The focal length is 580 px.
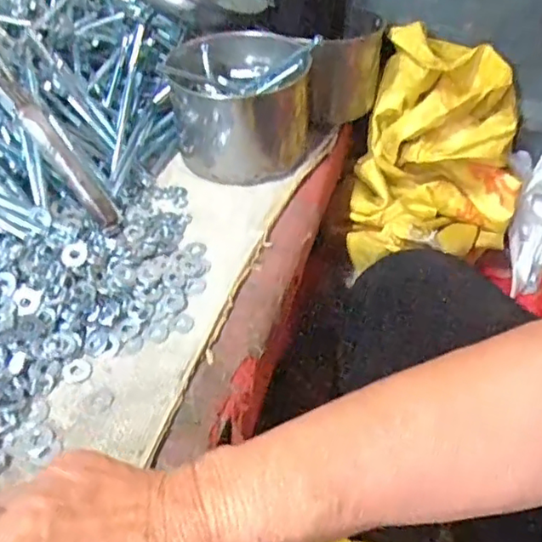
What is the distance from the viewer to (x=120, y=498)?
26.6 centimetres

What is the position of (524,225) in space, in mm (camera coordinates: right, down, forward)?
(298, -53, 678)

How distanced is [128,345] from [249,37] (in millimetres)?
327

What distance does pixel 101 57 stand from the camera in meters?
0.58

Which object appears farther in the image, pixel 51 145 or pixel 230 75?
pixel 230 75

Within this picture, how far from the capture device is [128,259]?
453 mm

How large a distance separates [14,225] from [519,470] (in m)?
0.37

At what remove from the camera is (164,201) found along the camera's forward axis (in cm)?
53.1

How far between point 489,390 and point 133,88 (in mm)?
421

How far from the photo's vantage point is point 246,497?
10.42 inches

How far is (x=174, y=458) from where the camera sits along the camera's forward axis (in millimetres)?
352

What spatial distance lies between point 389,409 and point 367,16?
46.9cm

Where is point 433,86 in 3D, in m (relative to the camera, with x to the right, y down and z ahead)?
(0.175, -0.199, 0.623)

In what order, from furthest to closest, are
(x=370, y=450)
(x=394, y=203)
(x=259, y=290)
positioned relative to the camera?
(x=394, y=203), (x=259, y=290), (x=370, y=450)

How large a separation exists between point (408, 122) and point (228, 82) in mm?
197

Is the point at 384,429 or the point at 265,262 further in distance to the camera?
the point at 265,262

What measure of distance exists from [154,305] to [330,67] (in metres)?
0.31

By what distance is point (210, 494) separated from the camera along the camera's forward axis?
0.27 m

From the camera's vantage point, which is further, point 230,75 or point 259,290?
point 230,75

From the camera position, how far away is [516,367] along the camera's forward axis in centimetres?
30.1

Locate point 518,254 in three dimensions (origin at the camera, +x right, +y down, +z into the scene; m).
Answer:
(0.291, -0.019, 0.679)

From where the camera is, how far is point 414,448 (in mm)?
278

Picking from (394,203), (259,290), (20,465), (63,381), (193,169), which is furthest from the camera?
(394,203)
